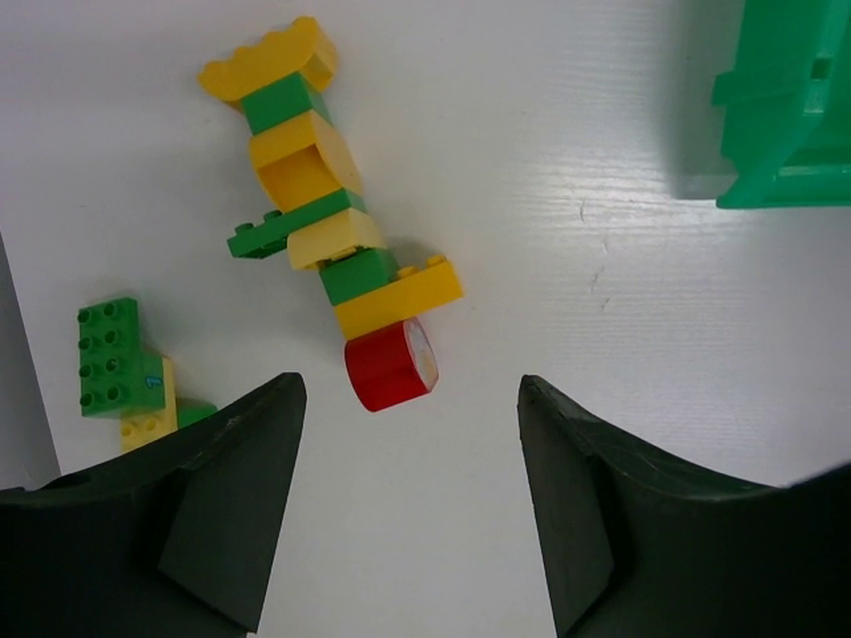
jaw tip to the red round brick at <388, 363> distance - 9.6 centimeters
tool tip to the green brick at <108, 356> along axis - 8.5 centimeters
